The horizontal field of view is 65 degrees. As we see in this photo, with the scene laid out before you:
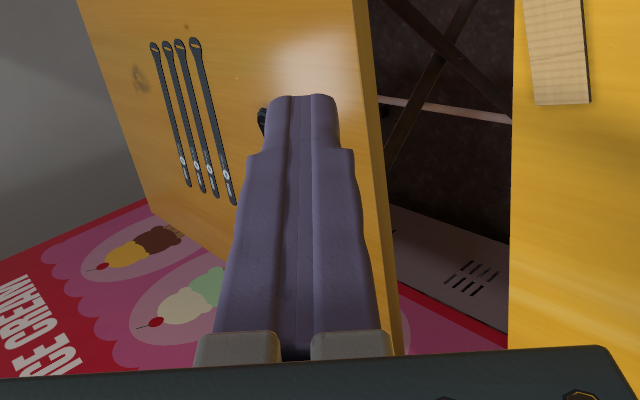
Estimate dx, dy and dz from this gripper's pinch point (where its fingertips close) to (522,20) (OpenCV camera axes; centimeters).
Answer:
(10.9, -6.5, 9.2)

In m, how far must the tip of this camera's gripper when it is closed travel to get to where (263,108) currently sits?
0.313

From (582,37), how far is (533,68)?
0.094 ft

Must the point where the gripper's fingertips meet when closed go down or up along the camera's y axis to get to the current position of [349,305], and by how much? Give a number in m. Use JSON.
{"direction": "down", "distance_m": 0.044}

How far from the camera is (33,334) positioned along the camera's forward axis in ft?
2.910

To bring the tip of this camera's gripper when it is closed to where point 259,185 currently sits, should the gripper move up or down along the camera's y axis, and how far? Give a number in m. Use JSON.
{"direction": "down", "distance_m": 0.023}

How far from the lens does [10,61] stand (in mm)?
1559

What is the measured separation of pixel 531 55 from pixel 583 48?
0.086 ft

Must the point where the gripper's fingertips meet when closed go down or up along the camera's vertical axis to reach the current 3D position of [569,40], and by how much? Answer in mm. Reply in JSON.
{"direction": "up", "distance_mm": 49}

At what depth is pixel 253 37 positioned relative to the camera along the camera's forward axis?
44.7 cm

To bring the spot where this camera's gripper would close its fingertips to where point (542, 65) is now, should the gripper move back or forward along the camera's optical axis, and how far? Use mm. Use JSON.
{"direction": "forward", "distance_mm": 90}

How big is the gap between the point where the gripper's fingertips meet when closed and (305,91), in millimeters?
264

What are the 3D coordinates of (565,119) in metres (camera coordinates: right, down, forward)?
(0.127, -0.042, 0.262)

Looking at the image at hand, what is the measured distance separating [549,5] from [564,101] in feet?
0.156

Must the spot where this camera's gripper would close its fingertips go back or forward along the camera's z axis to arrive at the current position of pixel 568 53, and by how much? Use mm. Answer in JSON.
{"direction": "forward", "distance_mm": 78}

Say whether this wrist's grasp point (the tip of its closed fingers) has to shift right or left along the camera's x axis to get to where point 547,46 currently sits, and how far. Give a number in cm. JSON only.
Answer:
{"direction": "right", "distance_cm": 11.8}

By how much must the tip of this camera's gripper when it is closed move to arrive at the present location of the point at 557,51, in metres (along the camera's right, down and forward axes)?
(0.122, -0.046, 0.082)

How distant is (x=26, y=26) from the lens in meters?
1.562

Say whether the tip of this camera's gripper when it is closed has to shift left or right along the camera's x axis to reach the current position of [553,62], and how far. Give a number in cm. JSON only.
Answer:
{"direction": "right", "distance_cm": 12.2}

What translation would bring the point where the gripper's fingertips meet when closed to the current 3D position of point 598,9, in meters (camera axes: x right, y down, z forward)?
(0.132, -0.060, 0.063)
